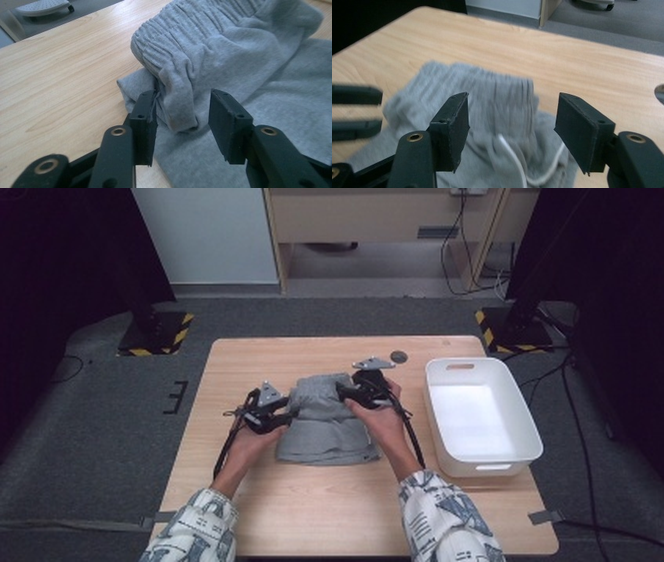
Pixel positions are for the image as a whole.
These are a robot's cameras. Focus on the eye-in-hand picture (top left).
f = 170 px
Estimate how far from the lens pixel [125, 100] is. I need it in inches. The camera is 7 inches from pixel [125, 100].
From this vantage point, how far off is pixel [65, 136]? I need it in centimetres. Estimated at 16 centimetres.
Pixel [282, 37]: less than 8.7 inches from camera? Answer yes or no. yes
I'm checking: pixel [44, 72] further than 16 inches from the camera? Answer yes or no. no
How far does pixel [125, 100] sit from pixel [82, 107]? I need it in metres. They're about 0.05 metres apart.
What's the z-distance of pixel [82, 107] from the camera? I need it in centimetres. Roughly 18 centimetres.
